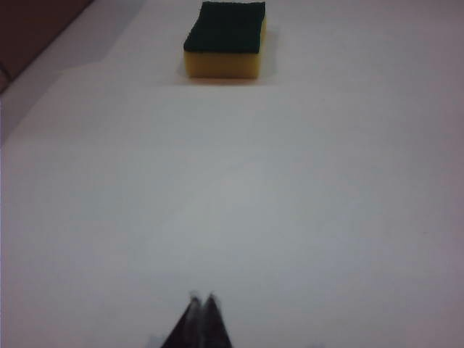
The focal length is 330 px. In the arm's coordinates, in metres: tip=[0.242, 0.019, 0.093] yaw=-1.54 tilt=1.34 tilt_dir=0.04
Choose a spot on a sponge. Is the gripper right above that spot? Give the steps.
Sponge: at (222, 43)
Going straight down, the gripper lands: below the picture
Offset right in the picture ≈ -0.010 m
Offset up in the picture ≈ 0.259 m
Picture right, in the arm's axes = (cos(yaw), sin(yaw)) = (cos(-1.54), sin(-1.54)) = (0.031, -1.000)
Picture up, in the arm's axes = (-sin(yaw), cos(yaw)) = (1.000, 0.031)
Move = offset right × picture right + offset up × picture up = -0.010 × (0.031, -1.000) + 0.259 × (1.000, 0.031) = (0.259, 0.018) m
New position = tip + move = (0.242, 0.019) + (0.259, 0.018) = (0.501, 0.037) m
Length of the move = √(0.259² + 0.018²) = 0.260 m
Lined up (within 0.02 m)? 0.260 ≥ 0.02, so no
